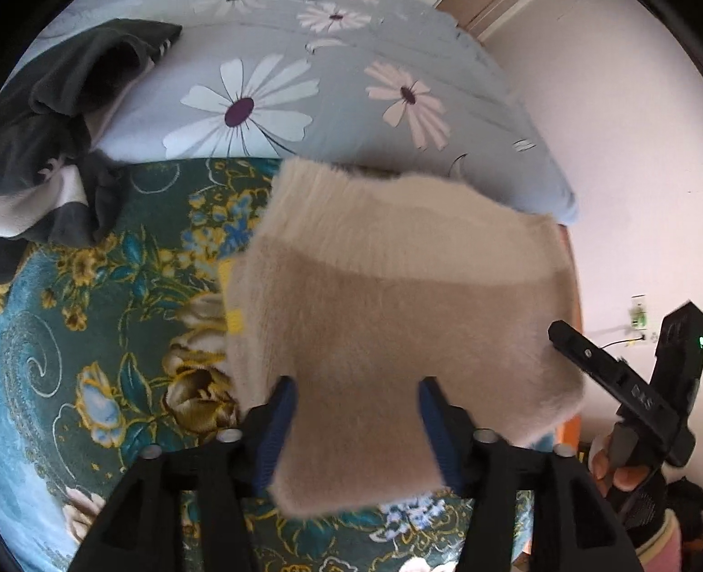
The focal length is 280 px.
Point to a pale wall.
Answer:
(621,147)

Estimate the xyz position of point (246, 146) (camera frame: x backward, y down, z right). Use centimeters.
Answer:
(-27.6, -16.2, -12.0)

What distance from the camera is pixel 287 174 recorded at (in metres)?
0.155

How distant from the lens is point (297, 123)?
0.283 meters

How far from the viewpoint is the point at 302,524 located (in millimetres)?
235

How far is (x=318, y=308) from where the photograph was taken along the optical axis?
147mm

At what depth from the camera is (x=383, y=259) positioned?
168 mm

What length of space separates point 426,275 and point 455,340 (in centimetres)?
4.8

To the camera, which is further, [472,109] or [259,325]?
[472,109]

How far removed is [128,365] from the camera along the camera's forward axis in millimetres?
208

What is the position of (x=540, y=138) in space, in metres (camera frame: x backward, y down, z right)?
(-0.491, -0.367, 0.459)

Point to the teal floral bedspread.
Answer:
(77, 351)

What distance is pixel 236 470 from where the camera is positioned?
0.199 ft

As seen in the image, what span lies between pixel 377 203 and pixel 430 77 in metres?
0.406

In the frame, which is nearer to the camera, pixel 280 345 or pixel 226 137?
pixel 280 345

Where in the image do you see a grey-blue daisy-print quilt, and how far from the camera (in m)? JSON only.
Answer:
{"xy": [281, 93], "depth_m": 0.276}

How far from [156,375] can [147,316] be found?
0.201 ft

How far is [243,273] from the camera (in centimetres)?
14.4

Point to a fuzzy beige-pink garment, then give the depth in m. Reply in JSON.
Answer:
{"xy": [386, 306], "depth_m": 0.163}

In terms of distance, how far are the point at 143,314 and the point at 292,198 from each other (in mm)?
209

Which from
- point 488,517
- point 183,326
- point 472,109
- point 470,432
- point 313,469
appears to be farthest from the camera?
point 472,109
